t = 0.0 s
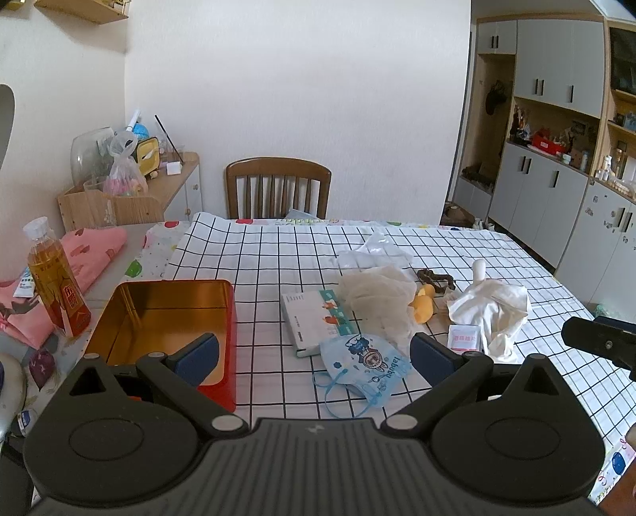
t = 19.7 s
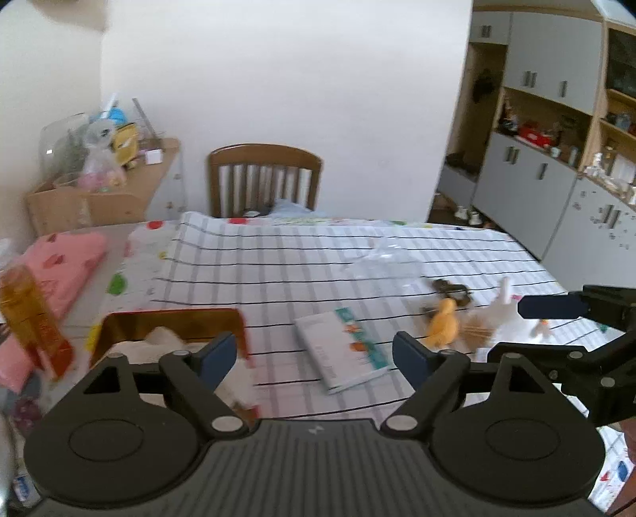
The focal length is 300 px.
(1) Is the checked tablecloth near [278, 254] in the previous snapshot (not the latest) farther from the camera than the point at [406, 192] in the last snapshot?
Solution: no
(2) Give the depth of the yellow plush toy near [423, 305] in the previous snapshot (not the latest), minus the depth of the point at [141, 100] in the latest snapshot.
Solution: -0.465 m
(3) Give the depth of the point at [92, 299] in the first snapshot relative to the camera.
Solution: 0.430 m
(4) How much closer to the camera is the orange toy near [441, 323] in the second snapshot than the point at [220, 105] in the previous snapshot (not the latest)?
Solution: 0.701 m
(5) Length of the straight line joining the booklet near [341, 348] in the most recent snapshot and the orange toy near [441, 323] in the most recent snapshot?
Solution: 0.158 m
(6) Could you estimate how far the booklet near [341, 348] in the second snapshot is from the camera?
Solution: 0.367 m
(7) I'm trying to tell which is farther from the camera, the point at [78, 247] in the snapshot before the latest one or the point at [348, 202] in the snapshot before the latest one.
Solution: the point at [348, 202] in the snapshot before the latest one
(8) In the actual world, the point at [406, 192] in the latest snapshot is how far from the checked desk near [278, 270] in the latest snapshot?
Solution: 1.192 m
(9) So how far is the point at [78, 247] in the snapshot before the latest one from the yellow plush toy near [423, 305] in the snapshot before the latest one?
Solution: 0.738 m
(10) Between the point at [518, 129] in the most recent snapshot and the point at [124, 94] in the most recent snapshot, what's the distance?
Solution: 2.934 m
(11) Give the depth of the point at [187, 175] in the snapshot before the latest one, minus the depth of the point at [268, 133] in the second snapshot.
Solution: -0.158 m
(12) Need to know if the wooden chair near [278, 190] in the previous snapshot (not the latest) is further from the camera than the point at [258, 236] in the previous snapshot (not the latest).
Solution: yes
